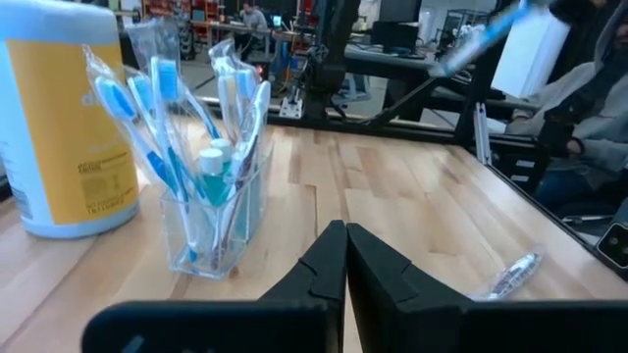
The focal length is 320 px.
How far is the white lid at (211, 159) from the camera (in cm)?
33.2
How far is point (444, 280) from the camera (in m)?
0.36
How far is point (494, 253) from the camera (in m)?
0.41
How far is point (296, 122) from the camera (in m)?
0.77
